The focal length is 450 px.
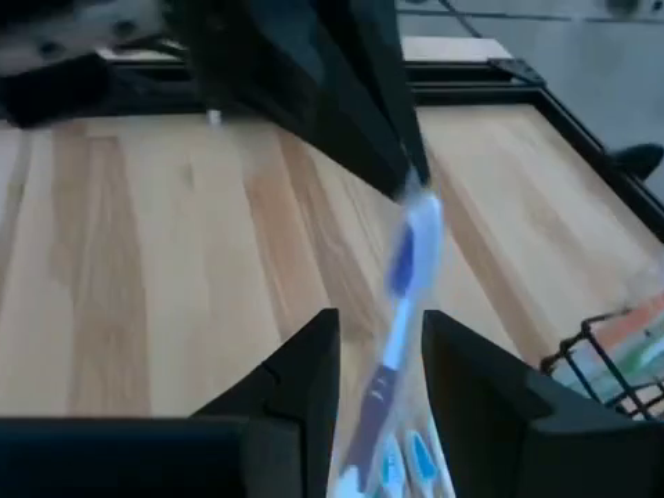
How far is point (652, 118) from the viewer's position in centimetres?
249.3

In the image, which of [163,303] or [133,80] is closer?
[163,303]

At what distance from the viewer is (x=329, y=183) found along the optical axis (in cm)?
43.1

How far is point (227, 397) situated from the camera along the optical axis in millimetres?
64

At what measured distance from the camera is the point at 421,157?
0.402 ft

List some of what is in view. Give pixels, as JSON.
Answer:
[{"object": "packaged toothbrush", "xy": [404, 275]}]

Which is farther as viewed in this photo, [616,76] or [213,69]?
[616,76]

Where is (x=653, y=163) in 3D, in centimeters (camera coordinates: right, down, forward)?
(37.1, -9.8, 50.8)

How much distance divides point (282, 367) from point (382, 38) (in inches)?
3.71

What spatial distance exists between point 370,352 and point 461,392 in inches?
9.71

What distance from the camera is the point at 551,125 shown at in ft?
1.861

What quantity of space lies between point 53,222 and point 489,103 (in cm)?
50.6

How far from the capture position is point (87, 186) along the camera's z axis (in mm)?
383

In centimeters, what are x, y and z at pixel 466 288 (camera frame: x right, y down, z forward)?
(11.3, 3.3, 37.3)

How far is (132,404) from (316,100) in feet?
0.772

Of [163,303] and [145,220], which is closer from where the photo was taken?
[163,303]

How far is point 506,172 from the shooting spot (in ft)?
1.601

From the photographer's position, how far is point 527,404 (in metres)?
0.062
